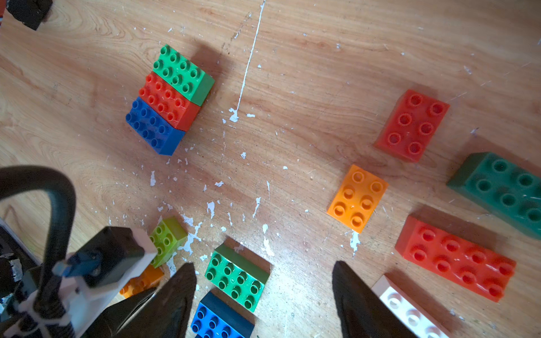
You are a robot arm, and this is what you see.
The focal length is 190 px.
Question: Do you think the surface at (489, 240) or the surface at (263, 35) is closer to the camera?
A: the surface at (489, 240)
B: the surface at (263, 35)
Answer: A

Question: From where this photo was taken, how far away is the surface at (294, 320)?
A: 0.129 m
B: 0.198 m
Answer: B

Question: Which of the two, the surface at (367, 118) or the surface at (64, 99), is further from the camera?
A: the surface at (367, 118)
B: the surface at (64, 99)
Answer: B

